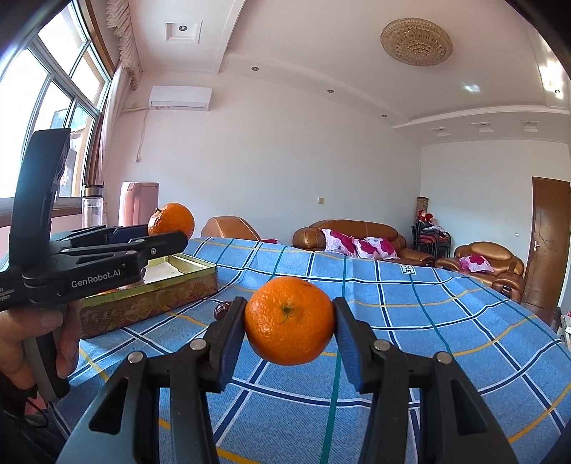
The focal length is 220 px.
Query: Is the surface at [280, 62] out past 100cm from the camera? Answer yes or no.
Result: yes
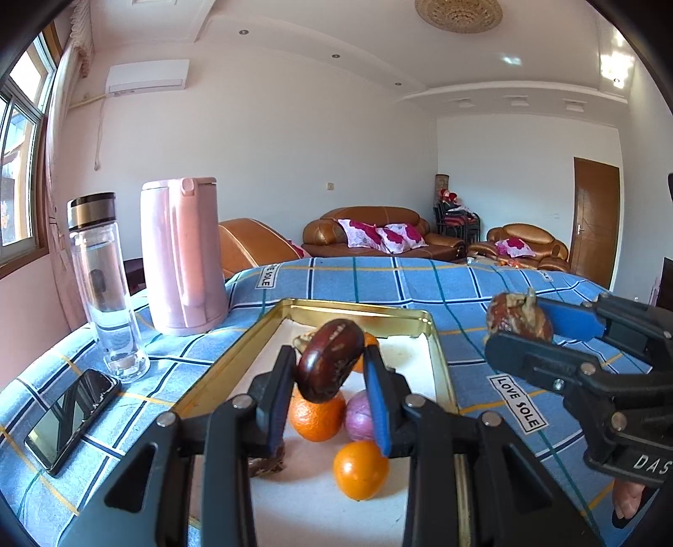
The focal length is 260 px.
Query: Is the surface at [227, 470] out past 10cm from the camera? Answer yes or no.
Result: no
